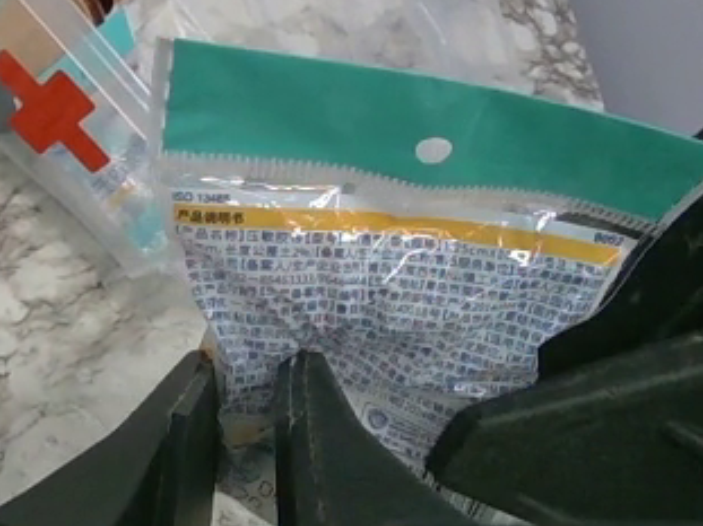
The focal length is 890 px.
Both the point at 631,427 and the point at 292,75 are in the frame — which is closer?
the point at 292,75

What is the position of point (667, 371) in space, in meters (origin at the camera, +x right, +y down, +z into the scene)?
(0.047, 0.016, 0.135)

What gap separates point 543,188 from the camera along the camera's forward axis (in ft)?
0.408

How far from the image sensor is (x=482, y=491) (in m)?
0.135

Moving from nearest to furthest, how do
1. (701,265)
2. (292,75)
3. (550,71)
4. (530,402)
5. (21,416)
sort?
(292,75) → (530,402) → (701,265) → (21,416) → (550,71)

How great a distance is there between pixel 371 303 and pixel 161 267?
28.4 cm

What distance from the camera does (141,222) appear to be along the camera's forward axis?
1.246 feet

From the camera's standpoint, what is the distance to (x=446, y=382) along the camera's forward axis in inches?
5.88

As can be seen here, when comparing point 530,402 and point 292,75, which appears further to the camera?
point 530,402

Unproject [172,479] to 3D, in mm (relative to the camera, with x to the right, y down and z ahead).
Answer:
(-19, 23, 92)

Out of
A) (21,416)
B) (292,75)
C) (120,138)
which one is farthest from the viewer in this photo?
(21,416)

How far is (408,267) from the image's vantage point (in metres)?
0.129

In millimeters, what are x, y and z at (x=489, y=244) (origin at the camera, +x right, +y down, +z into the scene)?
(20, -3, 130)

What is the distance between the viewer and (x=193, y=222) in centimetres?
12.2

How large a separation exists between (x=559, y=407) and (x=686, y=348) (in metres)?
0.024

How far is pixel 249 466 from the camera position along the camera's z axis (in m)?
0.142

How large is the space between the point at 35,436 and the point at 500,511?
0.276 meters

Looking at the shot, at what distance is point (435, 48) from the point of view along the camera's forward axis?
60.9cm

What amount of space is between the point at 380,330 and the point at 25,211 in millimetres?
290

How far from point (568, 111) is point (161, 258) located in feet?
0.991

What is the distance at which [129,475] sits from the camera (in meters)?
0.089

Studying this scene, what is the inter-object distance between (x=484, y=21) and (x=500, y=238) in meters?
0.562

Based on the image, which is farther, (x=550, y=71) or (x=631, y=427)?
(x=550, y=71)
